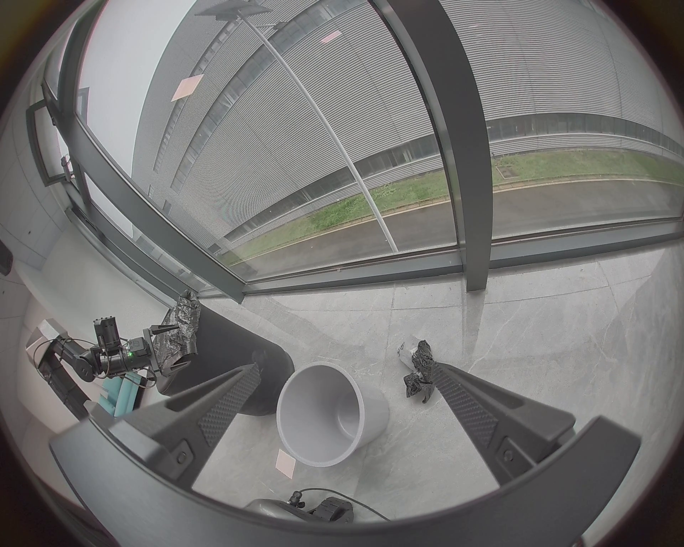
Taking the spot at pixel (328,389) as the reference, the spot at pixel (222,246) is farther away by 49.9 centimeters.
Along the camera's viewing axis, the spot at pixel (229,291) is 124.5 centimeters out.
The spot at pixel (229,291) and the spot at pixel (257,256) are 49.5 centimeters apart.
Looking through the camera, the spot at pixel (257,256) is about 97.9 centimeters away.
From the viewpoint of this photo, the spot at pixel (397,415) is 43.9 centimeters away.
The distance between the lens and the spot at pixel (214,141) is 44.3 centimeters.
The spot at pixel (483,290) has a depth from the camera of 50.2 centimeters.
